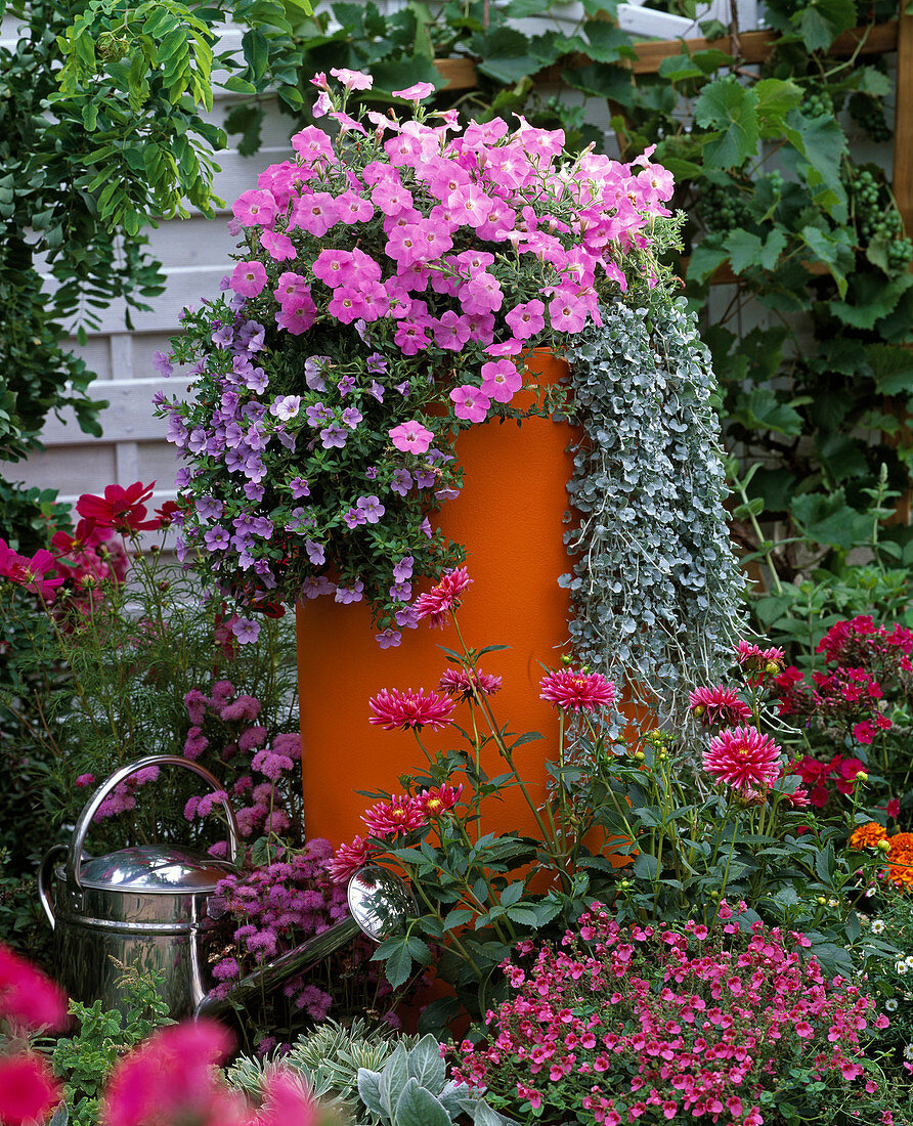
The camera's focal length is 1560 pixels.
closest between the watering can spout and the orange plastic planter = watering can spout
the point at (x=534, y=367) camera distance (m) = 1.98
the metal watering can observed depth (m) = 1.95
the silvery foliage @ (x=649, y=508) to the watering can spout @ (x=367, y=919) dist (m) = 0.62
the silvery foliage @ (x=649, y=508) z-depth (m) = 1.97
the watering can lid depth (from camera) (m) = 1.97
